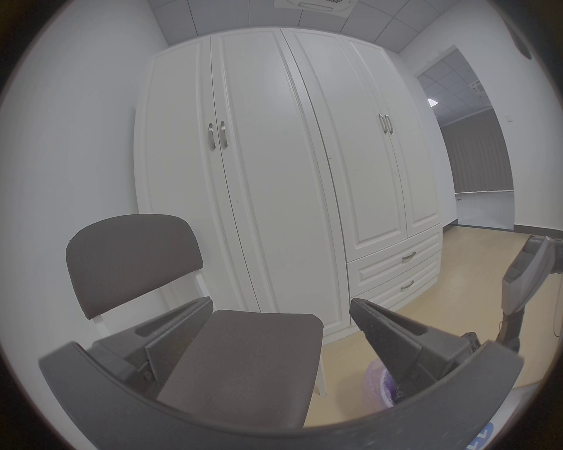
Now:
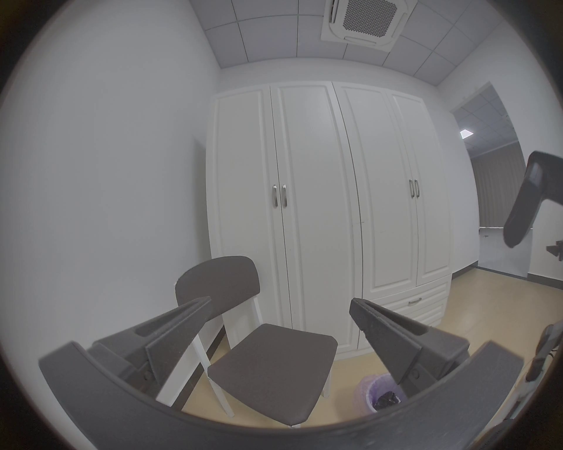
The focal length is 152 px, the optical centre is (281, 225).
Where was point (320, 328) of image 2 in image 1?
[298, 306]
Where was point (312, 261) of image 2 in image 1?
[270, 213]
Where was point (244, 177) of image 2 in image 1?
[176, 123]
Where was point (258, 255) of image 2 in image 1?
[197, 215]
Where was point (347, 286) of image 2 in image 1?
[325, 242]
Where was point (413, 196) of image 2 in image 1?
[386, 131]
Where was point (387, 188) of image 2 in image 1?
[354, 121]
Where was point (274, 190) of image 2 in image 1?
[210, 130]
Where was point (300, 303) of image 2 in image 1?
[264, 276]
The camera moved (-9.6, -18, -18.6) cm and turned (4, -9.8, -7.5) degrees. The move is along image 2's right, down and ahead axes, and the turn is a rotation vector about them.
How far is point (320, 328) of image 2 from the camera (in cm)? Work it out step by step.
Same point in image 1: (298, 306)
Lens distortion: too large to triangulate
Depth by eye ≈ 74.2 cm
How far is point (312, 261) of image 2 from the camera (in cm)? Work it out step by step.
Same point in image 1: (270, 213)
Lens distortion: small
Corrected for the turn = (270, 213) rotated by (-4, 9.8, 7.5) degrees = (297, 224)
Disparity in y = 224 - 261 = -37 px
Pixels from centre = 224 - 225 = -1 px
Depth = (focal length * move down - pixels from centre * move ahead) / disparity = (152 * (-18) - (-1) * (-18.6)) / (-37) = (-2736 - 18.6) / (-37) = -2754.6 / (-37) = 74.4 cm
